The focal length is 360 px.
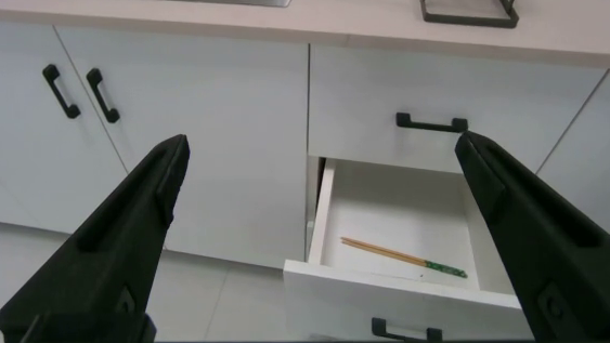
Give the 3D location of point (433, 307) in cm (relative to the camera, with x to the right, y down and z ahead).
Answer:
(17.7, 18.8, 48.9)

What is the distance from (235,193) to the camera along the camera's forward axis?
0.744 metres

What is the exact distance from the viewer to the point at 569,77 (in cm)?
46.0

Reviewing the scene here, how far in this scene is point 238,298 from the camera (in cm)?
98.9

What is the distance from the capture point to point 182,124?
62.9cm

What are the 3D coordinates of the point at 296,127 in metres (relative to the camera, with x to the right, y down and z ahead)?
(-0.015, -0.074, 0.591)

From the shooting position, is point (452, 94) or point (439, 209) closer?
point (452, 94)

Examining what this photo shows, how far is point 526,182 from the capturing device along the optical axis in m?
0.100

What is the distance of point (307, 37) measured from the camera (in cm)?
45.9

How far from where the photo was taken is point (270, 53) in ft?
1.641

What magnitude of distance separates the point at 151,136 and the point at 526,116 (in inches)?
24.85

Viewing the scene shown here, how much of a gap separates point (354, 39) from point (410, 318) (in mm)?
402

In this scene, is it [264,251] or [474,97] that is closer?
[474,97]

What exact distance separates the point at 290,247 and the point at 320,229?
0.304m

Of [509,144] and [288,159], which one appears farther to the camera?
[288,159]

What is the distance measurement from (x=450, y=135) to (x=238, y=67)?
34.4 centimetres

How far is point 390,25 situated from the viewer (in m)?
0.467
